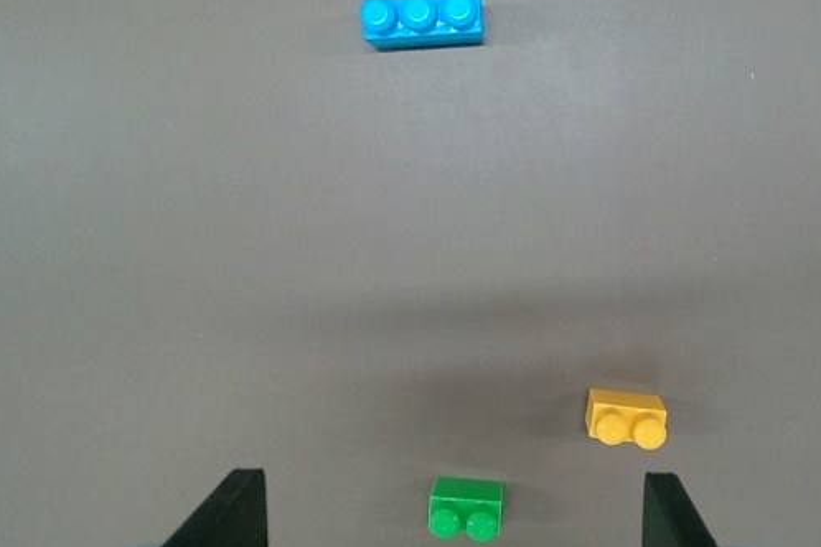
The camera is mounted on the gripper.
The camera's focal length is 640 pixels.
Q: fingertip offset to the blue three-stud brick at [421, 18] in gripper frame? A rough figure will do. Spell it out. Left by five centimetres, up by twenty centimetres, forward by thirty-three centimetres.
up or down in the picture so the gripper points at the green two-stud brick at [465, 504] Down.
so is the yellow block left of the tool tip or what
True or false? False.
From the fingertips, how far forward (along the gripper axis) is the green two-stud brick at [465, 504]? A rough figure will do. Spell it out. Thirty-seven centimetres.
remaining fingertip advance to the yellow block? A rough figure will do. Spell it out. Thirty-five centimetres.
